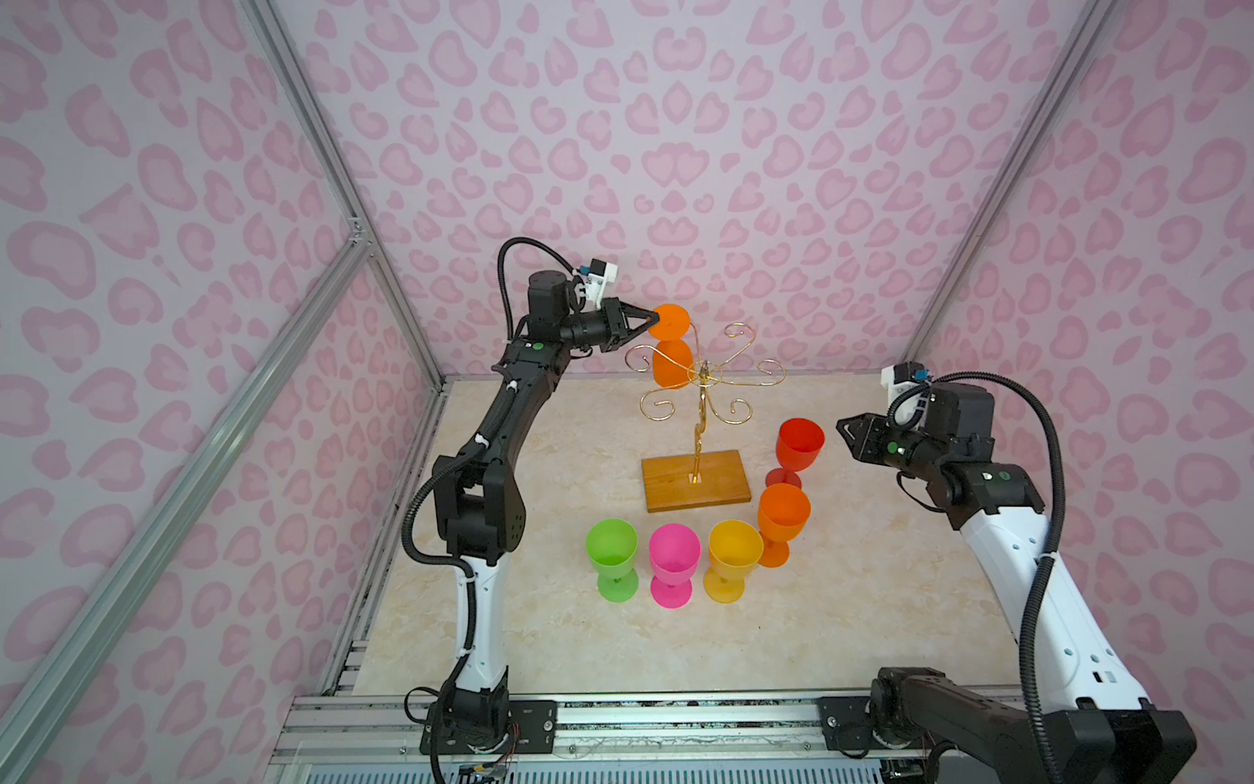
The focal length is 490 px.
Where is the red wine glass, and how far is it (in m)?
(799, 443), 0.905 m
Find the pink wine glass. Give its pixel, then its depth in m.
(676, 548), 0.821 m
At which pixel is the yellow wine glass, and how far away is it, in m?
(736, 547), 0.804 m
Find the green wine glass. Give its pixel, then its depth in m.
(612, 545), 0.829 m
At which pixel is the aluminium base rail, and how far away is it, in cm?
(341, 737), 75.1 cm
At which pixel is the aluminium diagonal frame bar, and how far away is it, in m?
(249, 396), 0.663 m
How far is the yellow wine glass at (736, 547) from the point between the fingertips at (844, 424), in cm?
26.3
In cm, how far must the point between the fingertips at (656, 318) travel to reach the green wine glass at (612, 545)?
39.4
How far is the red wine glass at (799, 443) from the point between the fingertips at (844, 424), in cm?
14.2
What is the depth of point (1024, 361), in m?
0.889
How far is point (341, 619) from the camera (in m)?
0.898
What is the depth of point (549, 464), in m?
1.074
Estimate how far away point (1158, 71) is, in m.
0.649
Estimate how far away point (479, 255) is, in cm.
101.0
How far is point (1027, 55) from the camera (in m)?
0.759
